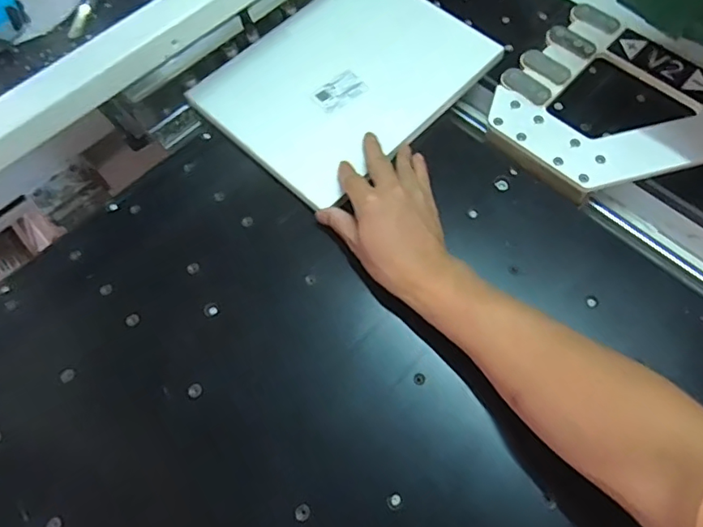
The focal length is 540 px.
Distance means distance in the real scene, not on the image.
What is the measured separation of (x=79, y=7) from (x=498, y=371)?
19.63 inches

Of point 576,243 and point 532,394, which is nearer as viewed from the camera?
point 532,394

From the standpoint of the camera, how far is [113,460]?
48.9 cm

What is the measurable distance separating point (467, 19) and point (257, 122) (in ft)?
0.96

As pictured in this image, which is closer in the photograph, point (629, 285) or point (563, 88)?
point (629, 285)

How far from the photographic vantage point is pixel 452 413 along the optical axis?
1.562ft

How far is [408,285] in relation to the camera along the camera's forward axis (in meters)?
0.48

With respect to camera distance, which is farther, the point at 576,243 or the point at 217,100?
the point at 217,100

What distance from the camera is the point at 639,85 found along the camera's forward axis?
1.937 feet

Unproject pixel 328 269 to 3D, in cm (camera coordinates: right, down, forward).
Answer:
(-2.0, 0.4, 53.7)

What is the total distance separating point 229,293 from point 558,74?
0.44m

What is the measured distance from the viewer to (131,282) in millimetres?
558

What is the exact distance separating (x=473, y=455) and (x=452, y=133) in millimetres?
335

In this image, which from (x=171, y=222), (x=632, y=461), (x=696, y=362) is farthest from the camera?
(x=171, y=222)

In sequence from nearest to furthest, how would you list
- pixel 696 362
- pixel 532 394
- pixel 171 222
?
pixel 532 394, pixel 696 362, pixel 171 222

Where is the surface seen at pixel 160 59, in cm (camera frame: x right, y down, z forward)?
(-18.4, -20.0, 52.9)

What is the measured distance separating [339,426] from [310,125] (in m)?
0.32

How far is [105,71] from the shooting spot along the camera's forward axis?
504mm

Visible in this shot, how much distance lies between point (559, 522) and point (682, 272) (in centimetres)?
29.3

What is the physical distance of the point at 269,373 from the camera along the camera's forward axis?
0.51 meters

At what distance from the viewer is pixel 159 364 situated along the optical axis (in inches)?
20.56

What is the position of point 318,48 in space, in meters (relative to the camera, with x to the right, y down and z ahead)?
(-0.037, -0.256, 0.623)

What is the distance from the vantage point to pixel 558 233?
527 millimetres
